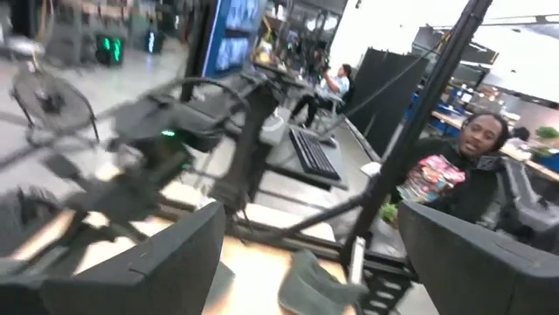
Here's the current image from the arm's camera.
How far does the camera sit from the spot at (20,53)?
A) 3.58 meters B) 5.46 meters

A

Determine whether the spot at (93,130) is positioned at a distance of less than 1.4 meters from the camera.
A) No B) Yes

A

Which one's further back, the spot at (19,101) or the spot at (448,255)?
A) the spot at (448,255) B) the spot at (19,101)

B

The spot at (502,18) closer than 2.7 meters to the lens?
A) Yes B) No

B

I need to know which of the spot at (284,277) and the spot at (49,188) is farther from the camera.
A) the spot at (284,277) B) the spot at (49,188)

B

